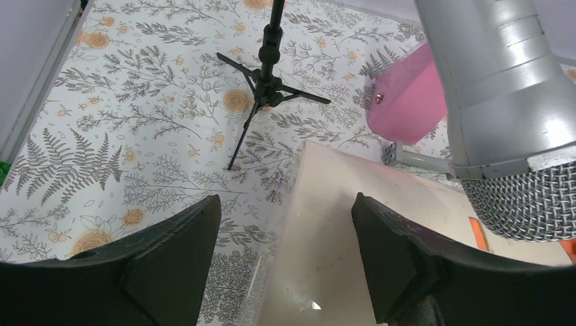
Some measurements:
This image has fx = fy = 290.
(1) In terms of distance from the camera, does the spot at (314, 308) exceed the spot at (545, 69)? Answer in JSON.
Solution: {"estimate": true}
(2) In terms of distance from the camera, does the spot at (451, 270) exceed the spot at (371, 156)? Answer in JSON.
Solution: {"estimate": false}
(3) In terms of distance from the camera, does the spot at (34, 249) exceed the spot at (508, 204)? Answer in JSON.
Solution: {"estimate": true}
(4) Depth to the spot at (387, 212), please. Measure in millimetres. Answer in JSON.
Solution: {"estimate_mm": 116}
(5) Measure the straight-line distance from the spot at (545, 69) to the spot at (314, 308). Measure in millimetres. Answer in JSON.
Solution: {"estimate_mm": 126}
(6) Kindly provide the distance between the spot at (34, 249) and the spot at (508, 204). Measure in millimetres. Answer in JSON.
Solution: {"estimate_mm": 437}
